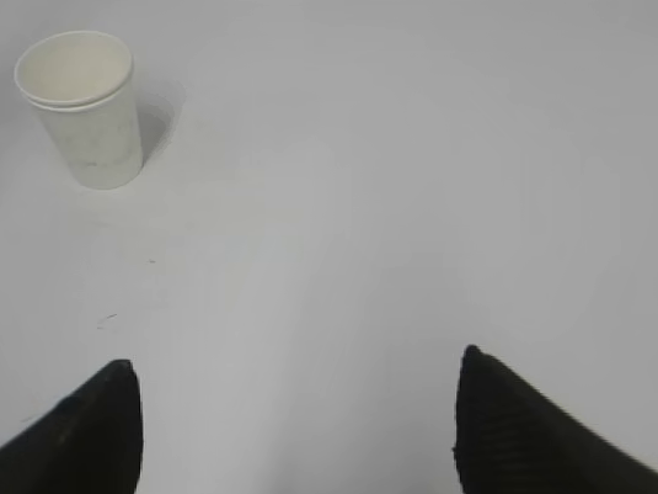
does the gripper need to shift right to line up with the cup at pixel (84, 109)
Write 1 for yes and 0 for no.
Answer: 0
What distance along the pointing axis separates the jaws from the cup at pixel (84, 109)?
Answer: approximately 28.6 cm
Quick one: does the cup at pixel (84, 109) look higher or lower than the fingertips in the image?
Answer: higher
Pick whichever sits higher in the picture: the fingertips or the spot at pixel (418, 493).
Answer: the fingertips
